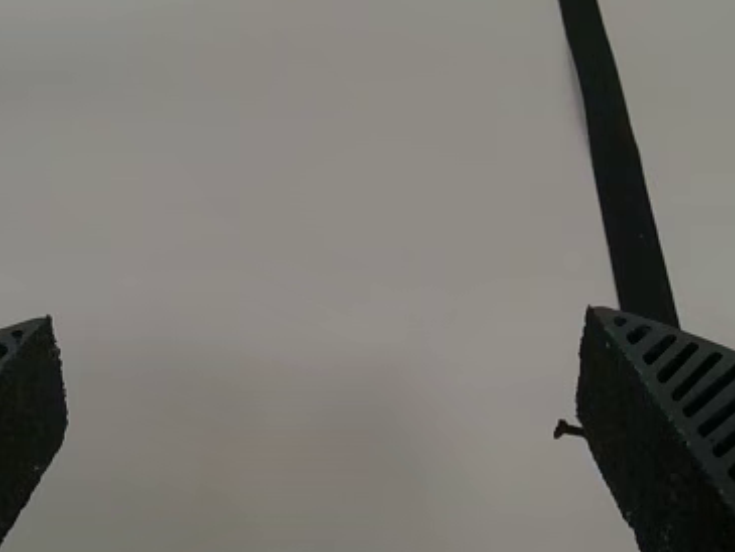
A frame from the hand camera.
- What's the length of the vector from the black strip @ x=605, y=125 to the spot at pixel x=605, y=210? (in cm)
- 6.5 centimeters.
